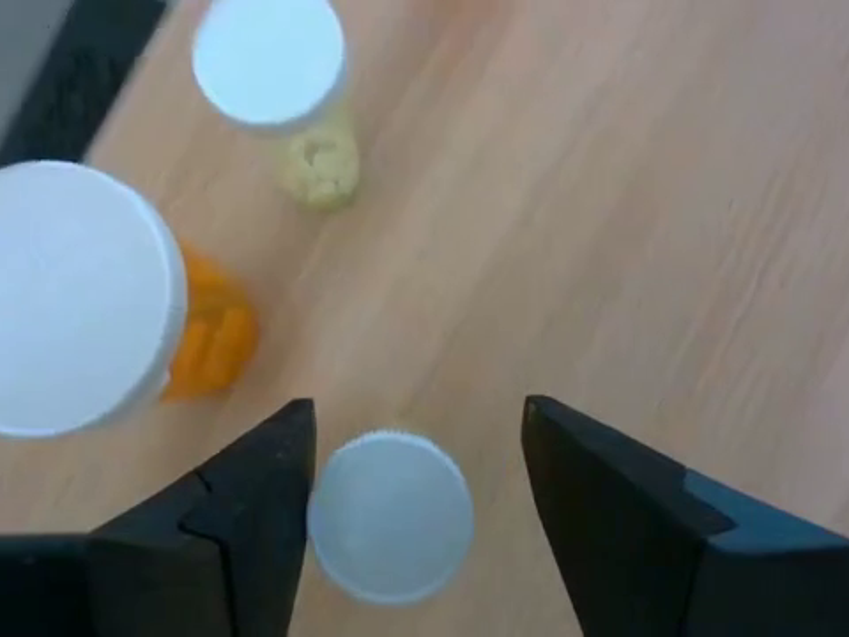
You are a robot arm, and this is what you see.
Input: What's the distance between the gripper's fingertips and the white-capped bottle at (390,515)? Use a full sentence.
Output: From the fingertips, the distance to the white-capped bottle at (390,515) comes to 2.0 cm.
